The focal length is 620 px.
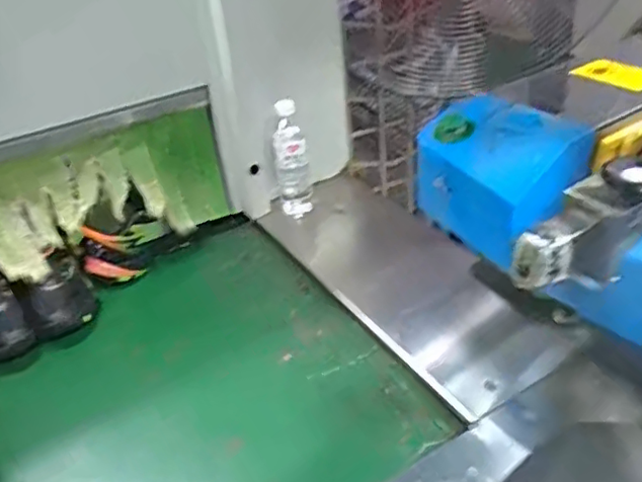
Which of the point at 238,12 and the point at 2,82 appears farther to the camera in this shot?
the point at 238,12

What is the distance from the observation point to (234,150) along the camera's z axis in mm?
1031

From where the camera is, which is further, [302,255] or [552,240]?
[302,255]

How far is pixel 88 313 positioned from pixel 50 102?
323mm

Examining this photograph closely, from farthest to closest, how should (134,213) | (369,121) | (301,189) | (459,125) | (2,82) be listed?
(369,121)
(301,189)
(134,213)
(459,125)
(2,82)

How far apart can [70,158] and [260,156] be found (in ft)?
0.99

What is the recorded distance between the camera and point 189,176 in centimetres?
101.7

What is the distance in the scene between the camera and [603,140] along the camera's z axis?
2.626ft

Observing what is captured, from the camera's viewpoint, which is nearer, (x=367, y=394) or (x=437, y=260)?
(x=367, y=394)

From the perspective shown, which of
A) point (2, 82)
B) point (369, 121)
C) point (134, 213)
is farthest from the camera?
point (369, 121)

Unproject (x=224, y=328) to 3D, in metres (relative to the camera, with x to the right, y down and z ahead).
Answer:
(-0.145, 0.131, 0.933)

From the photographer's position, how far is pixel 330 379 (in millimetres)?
849

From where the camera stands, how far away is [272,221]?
111.1cm

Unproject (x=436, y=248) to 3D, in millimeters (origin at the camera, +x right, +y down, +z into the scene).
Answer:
(183, 12, 981)

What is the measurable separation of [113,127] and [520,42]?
5.166 ft

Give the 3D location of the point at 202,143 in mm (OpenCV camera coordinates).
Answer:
(-192, -158, 1006)

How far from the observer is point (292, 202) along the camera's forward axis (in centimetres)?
110.5

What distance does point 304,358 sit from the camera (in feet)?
2.86

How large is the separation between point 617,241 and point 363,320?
1.155ft

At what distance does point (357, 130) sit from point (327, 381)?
979 millimetres

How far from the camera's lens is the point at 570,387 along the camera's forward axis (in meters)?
0.86

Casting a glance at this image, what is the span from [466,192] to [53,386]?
0.63m

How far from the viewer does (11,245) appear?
910 mm
